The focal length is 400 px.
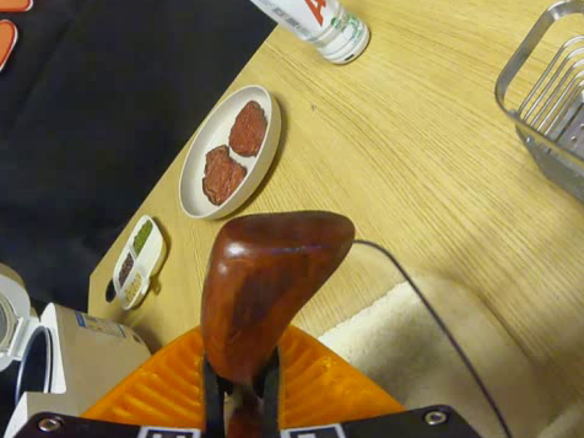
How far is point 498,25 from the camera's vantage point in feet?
0.892

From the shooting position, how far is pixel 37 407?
0.231 meters

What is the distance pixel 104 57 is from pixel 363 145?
53.8 cm

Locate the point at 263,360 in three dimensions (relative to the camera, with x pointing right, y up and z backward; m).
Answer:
(-0.007, -0.045, -0.104)

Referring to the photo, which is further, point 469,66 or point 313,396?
point 469,66

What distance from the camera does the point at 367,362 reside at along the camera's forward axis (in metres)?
0.268

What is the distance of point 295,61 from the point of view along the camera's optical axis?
1.707 feet

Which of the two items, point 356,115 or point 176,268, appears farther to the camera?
point 176,268

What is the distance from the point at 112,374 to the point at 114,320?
36.5 centimetres

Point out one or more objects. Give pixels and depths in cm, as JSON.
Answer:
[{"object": "wooden spoon", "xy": [264, 281], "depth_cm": 8.2}, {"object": "counter", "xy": [466, 103], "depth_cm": 28.7}]

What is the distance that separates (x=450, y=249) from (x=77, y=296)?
119.5 cm

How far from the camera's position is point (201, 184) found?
0.558 metres

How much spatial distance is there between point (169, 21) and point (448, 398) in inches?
28.47

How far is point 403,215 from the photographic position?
12.06 inches

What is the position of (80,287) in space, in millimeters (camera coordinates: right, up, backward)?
(-643, -272, -1101)

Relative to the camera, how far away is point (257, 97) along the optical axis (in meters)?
0.532

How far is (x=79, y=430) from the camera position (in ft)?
0.216

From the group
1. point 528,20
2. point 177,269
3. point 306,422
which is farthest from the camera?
point 177,269
